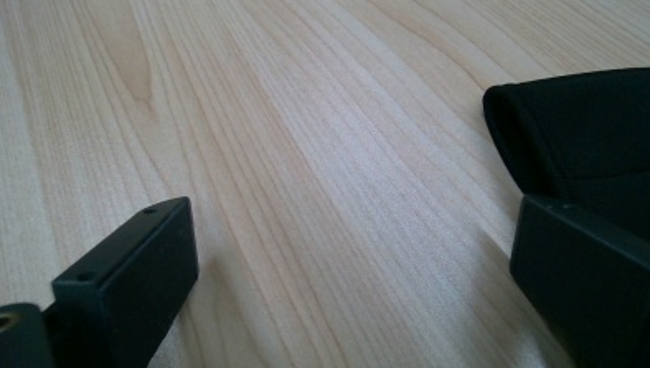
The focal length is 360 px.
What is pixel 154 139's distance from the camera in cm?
11.9

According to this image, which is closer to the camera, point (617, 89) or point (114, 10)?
point (617, 89)

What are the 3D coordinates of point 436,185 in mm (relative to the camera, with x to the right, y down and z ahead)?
(34, 0, 111)

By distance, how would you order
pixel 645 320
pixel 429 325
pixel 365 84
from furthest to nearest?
pixel 365 84
pixel 429 325
pixel 645 320

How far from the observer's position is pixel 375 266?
0.325ft

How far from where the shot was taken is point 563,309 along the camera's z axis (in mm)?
70

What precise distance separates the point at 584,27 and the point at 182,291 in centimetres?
17.6

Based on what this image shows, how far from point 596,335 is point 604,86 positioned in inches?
3.24

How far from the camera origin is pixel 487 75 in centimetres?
13.3

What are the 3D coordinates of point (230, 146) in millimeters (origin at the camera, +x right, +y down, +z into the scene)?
(-31, -12, 117)

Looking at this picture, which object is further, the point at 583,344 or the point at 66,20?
the point at 66,20

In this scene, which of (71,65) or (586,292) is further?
(71,65)

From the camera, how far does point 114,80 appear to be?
13.1 centimetres

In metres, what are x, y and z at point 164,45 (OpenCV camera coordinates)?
(-0.063, -0.055, 0.140)

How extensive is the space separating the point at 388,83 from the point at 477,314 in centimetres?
8.2

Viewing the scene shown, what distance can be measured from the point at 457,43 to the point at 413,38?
0.68 inches

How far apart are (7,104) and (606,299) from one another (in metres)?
0.180

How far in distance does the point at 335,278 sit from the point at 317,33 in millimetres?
97

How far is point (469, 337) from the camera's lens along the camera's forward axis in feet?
0.298

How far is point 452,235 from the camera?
0.104m

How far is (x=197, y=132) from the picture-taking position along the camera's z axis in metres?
0.120

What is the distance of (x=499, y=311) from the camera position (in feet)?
0.308

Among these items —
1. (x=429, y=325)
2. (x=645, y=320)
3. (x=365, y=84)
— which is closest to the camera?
(x=645, y=320)
